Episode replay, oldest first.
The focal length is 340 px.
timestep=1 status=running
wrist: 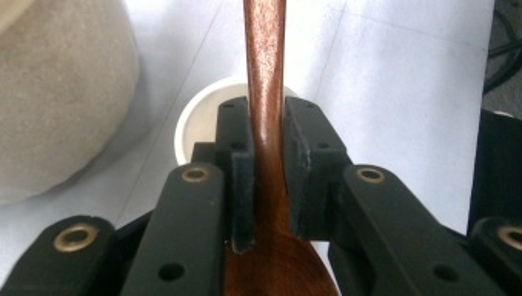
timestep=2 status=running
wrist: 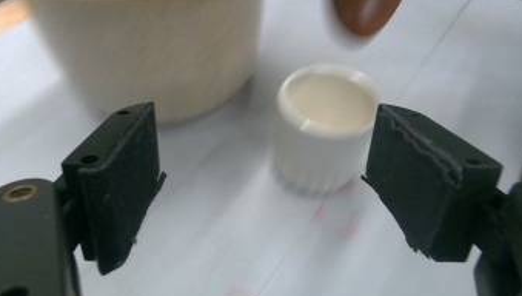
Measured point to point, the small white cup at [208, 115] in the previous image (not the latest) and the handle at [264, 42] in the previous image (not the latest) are 69 millimeters apart.
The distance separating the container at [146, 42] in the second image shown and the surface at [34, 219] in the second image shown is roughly 157 millimeters.
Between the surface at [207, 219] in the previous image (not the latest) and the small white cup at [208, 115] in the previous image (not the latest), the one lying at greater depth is the small white cup at [208, 115] in the previous image (not the latest).
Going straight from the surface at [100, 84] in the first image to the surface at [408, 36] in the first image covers 220 millimeters.
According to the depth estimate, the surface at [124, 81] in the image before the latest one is 187 millimeters from the camera.
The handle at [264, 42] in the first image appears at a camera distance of 98 millimeters.
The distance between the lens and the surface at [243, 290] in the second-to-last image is 94 millimeters.
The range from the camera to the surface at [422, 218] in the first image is 68 millimeters.
